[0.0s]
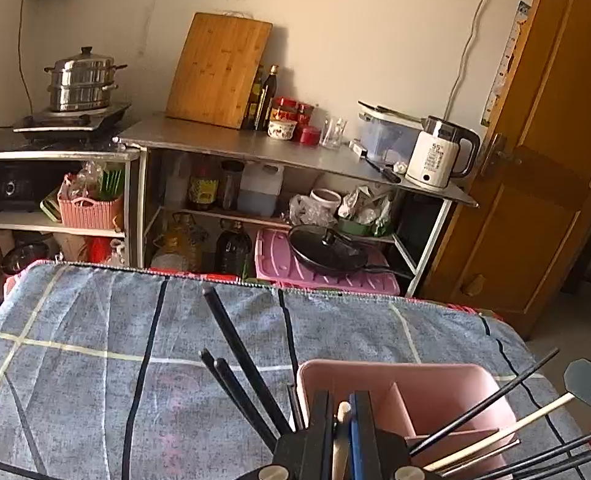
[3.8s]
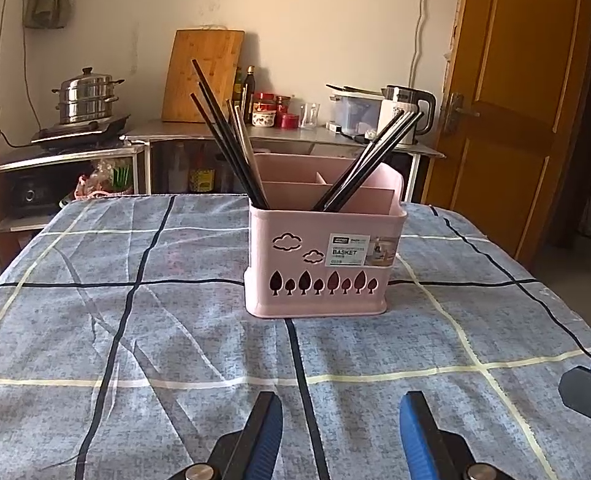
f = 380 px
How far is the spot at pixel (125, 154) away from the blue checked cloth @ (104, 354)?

43.0 inches

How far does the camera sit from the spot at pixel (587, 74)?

54.2 inches

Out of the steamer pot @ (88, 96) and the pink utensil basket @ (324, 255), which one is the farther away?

the steamer pot

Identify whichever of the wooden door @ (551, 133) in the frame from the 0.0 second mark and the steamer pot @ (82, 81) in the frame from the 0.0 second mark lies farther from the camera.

the wooden door

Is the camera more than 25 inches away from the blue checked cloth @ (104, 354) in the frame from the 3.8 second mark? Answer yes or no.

no

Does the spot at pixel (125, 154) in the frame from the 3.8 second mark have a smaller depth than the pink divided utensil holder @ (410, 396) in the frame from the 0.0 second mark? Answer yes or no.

no

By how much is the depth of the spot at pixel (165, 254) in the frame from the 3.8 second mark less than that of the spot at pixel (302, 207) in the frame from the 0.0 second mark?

41.7 inches

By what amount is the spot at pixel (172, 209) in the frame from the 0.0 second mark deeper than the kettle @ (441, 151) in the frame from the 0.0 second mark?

11.9 inches

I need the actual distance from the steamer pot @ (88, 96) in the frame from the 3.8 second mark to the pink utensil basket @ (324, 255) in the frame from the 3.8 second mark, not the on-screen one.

53.7 inches

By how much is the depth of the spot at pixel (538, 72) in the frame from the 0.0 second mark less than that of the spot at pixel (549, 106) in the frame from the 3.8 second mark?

13.5 inches

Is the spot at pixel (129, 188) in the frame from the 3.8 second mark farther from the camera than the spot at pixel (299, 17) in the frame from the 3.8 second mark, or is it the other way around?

the spot at pixel (299, 17) in the frame from the 3.8 second mark

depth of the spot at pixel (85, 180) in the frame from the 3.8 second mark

50.8 inches

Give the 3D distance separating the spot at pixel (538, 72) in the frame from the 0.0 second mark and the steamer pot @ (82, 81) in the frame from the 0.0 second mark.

62.1 inches

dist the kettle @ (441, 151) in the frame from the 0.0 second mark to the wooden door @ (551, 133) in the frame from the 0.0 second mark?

22.0 inches

